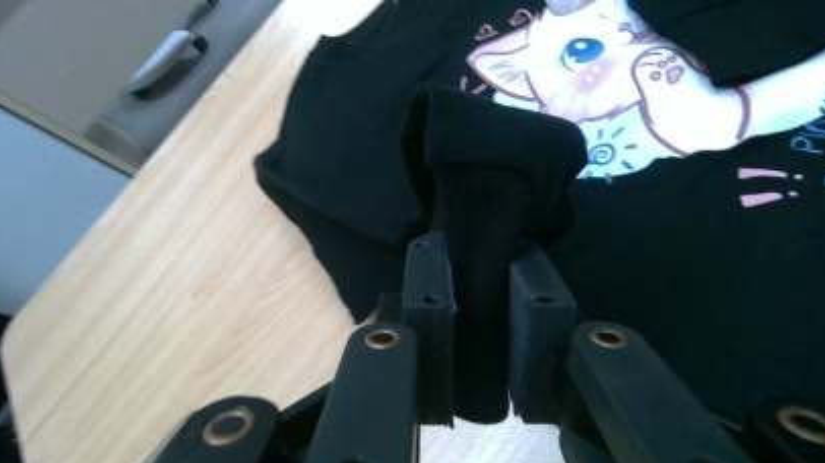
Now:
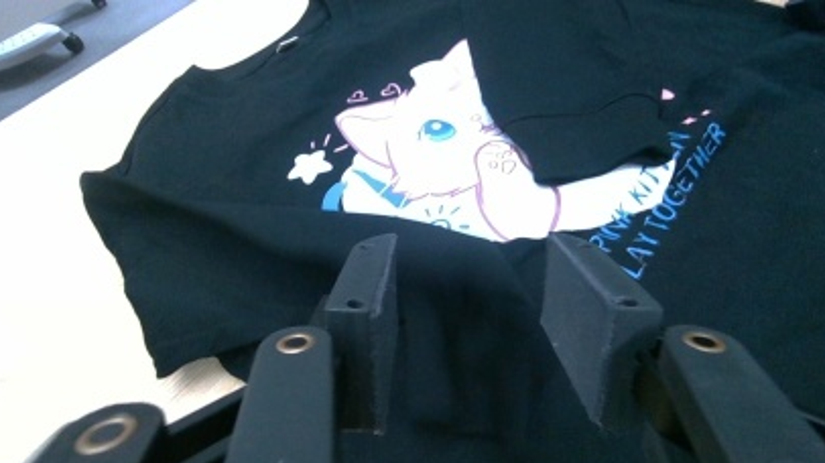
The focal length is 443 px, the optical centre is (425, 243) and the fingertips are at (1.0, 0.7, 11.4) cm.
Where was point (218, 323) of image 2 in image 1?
[392, 272]
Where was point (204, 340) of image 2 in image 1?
[383, 287]
